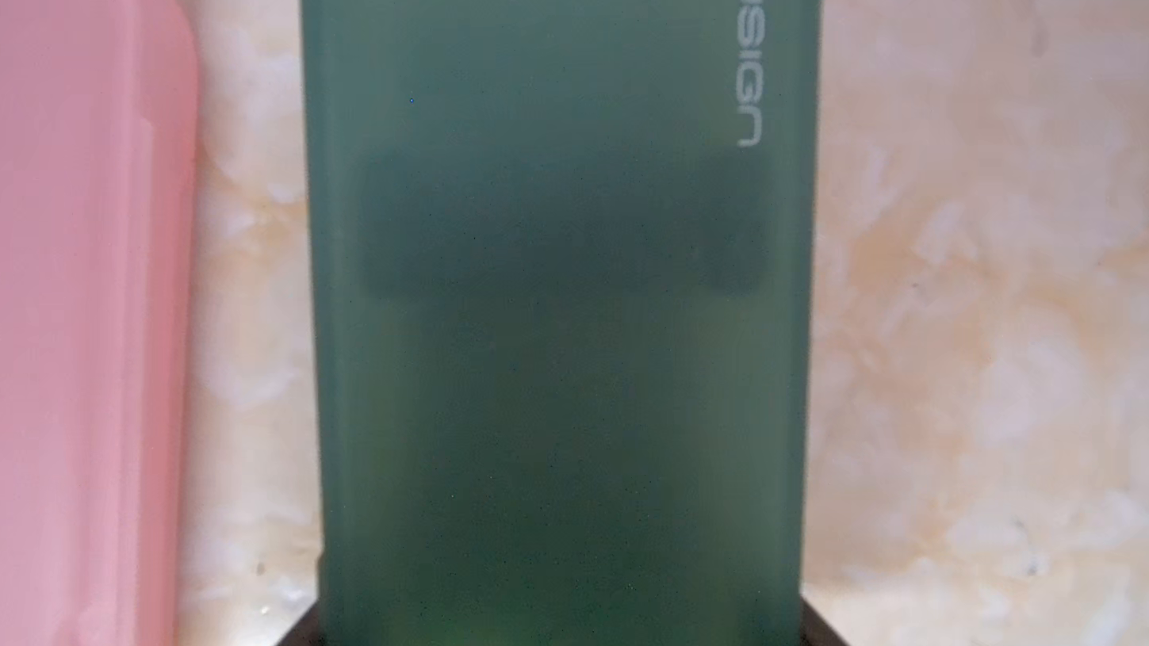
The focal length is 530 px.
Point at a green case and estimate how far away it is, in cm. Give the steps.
Pixel: (559, 29)
Edges: (316, 341), (807, 341)
Apparent size = 807 - 316 = 491 px
Actual size ≈ 7.3 cm
Depth = focal length · actual size / apparent size = 530 · 7.3 / 491 = 7.9 cm
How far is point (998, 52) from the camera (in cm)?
10.7
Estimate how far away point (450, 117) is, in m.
0.076
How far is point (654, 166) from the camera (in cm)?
7.6
